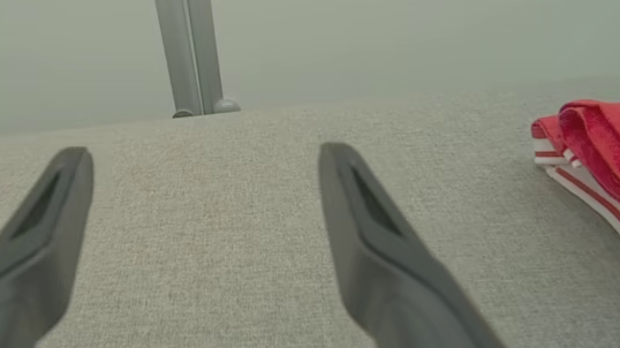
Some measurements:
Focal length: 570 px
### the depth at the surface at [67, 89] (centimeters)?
64.8 cm

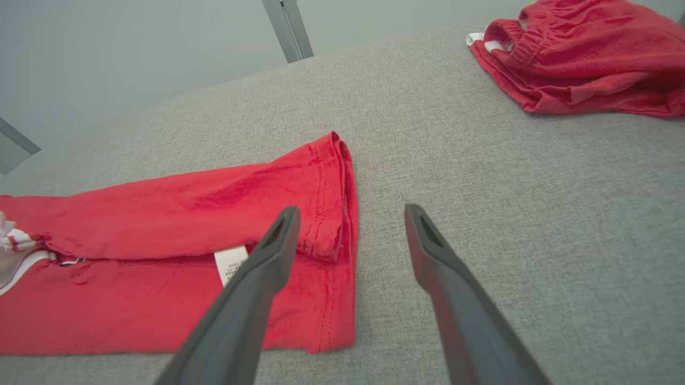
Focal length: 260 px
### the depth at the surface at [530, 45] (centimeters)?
18.5 cm

